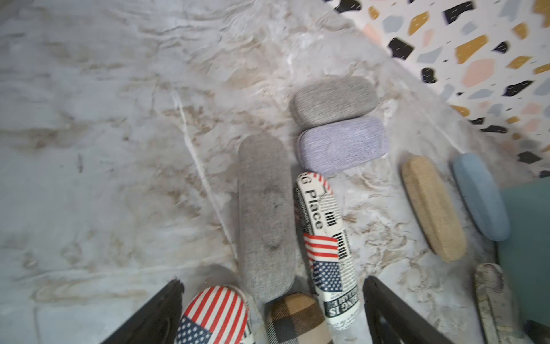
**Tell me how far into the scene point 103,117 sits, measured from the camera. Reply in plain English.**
Estimated at 19.3 centimeters.

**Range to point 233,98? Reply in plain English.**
It's about 25.2 centimeters away.

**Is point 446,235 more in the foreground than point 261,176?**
Nope.

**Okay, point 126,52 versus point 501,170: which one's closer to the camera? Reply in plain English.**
It looks like point 126,52 is nearer.

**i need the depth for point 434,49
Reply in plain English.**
Looks like 41.7 centimeters.

